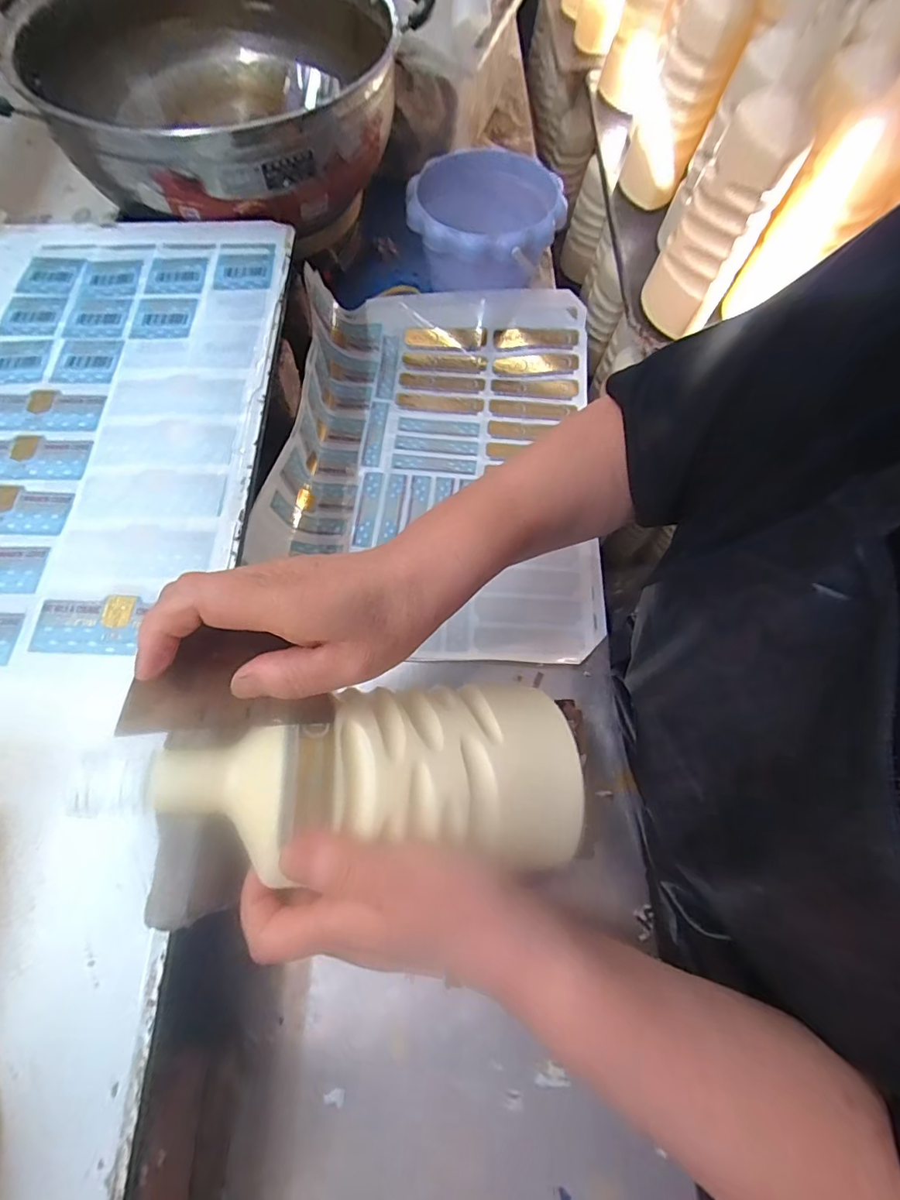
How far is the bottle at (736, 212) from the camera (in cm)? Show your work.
Endpoints: (792, 92), (661, 335)
Actual size ≈ 26.2 cm
Apparent size = √((792 − 661)² + (335 − 92)²) = 276 px
Focal length ≈ 490 px
Distance = focal length × actual size / apparent size = 490 × 26.2 / 276 = 46.5 cm
